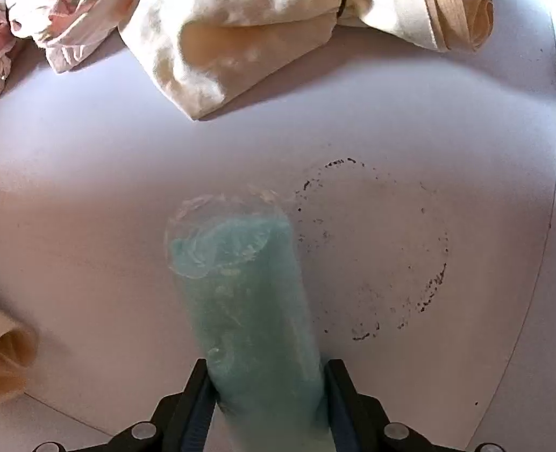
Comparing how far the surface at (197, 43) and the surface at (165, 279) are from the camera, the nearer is the surface at (197, 43).
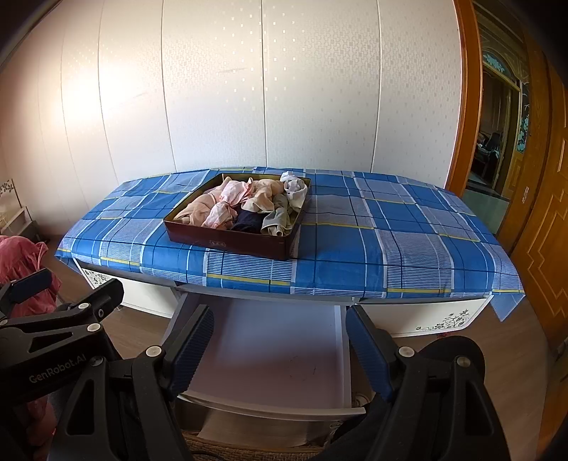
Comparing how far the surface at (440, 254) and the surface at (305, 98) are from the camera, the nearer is the surface at (440, 254).
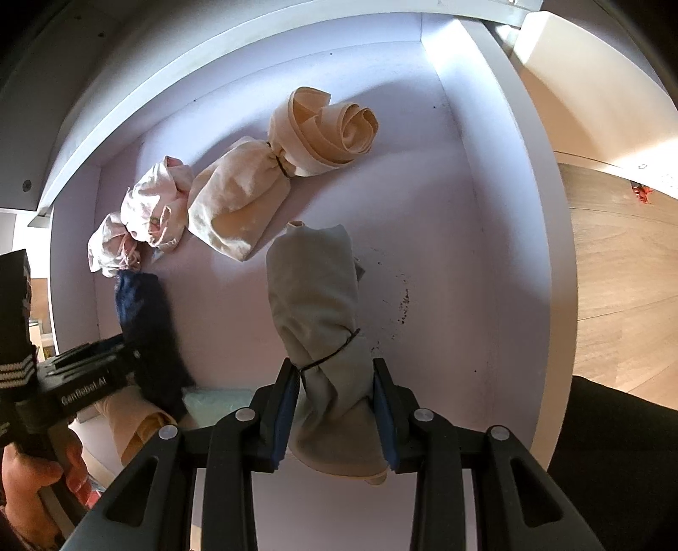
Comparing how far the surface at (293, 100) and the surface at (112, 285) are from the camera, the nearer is the surface at (293, 100).
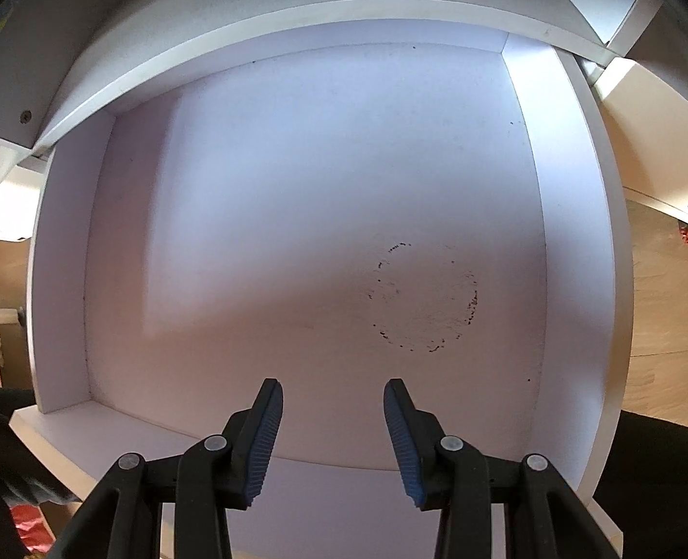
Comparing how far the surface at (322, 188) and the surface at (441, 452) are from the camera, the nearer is the surface at (441, 452).
